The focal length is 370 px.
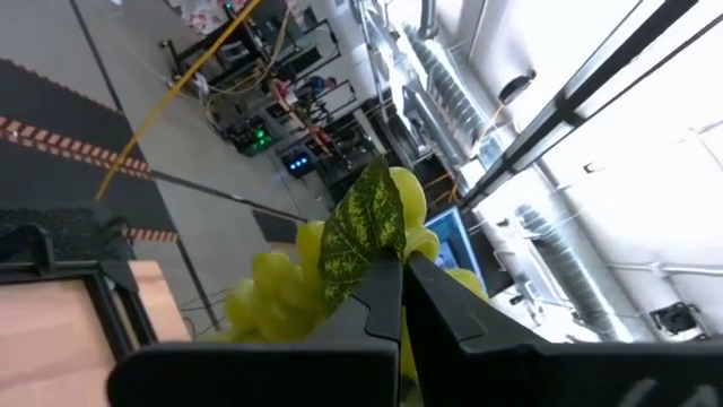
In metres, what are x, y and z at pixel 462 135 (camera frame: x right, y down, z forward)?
(1.285, -0.941, 4.791)

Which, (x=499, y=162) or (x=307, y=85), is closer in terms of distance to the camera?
(x=499, y=162)

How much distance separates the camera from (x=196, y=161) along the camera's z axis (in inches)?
129.70

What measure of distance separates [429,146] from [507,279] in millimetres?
2144

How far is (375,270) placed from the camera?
0.296 feet

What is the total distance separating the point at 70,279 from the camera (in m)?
0.54

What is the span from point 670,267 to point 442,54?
3.16 metres

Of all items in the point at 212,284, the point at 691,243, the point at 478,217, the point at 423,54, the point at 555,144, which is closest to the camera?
the point at 555,144

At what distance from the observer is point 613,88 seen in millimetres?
1453

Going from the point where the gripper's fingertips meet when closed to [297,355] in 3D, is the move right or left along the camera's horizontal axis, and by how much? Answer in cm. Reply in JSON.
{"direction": "left", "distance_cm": 1.7}

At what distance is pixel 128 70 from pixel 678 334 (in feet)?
16.41

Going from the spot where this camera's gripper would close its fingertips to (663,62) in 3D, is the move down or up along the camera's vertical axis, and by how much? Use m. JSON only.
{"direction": "up", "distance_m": 0.515}

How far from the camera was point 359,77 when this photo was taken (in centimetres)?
525.7

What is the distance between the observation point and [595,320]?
12.487 feet

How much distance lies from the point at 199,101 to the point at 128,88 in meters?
1.37

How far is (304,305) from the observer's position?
13.5 cm

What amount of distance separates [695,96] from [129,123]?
3.70 meters

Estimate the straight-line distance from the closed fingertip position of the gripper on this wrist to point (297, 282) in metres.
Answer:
0.04

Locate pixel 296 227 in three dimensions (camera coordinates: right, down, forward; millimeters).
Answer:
(-941, 289, 5083)

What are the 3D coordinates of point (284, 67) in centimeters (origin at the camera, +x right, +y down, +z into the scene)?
(-102.2, -177.6, 464.3)

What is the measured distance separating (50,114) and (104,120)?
417mm

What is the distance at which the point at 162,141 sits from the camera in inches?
113.14

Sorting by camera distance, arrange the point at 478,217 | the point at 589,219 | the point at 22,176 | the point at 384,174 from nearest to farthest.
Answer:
the point at 384,174 < the point at 22,176 < the point at 589,219 < the point at 478,217

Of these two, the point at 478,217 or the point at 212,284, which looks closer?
the point at 212,284

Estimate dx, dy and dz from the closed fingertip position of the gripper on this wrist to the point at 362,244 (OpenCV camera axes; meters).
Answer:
(-0.011, -0.007, 0.008)

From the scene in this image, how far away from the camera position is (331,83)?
521.0 centimetres
